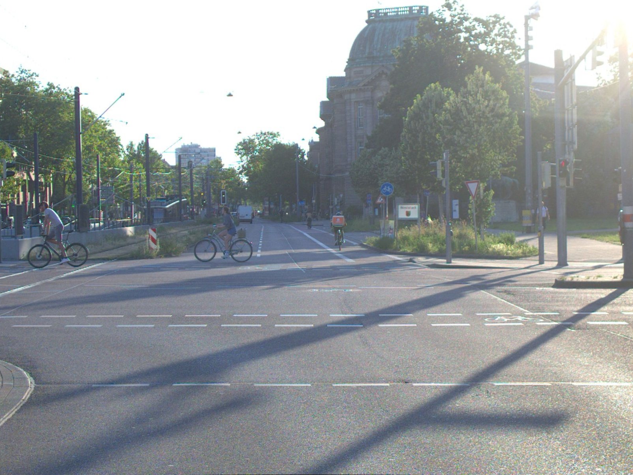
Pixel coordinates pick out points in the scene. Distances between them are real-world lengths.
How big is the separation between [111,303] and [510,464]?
49.2 ft

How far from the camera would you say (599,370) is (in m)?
13.2

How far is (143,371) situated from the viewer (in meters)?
13.0

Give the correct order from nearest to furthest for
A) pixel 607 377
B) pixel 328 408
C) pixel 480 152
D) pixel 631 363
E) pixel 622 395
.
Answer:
pixel 328 408 → pixel 622 395 → pixel 607 377 → pixel 631 363 → pixel 480 152

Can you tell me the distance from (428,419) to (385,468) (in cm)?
198

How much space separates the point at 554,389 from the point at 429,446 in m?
3.18

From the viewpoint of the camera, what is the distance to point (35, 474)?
794 cm

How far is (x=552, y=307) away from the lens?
70.2 feet

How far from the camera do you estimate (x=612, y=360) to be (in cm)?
1403

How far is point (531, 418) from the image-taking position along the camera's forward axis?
10.2 metres

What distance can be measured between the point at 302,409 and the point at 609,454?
273 centimetres

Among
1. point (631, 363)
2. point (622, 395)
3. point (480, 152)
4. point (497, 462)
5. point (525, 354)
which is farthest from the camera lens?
point (480, 152)

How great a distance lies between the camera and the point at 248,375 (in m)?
12.6

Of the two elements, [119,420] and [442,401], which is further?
[442,401]

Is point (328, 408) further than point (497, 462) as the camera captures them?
Yes

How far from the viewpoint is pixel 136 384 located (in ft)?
39.7

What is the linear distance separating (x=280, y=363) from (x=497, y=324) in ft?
18.5

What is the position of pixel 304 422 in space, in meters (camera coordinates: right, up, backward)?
(-0.09, -1.35, -9.91)

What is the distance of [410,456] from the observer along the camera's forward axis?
869 cm

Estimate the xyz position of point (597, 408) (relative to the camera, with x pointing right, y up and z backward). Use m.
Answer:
(2.21, -1.33, -10.69)

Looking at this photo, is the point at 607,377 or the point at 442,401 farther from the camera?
the point at 607,377

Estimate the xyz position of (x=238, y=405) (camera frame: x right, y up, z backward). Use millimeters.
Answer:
(-621, -1324, -10774)

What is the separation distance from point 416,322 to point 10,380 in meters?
7.79
